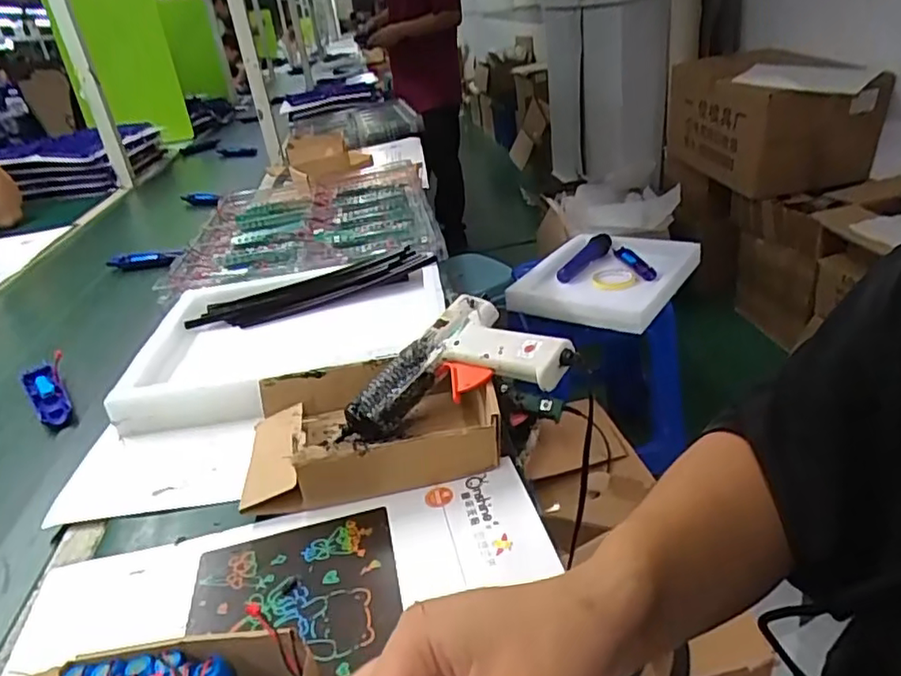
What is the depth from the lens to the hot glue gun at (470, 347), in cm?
56.9
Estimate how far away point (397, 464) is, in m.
0.527
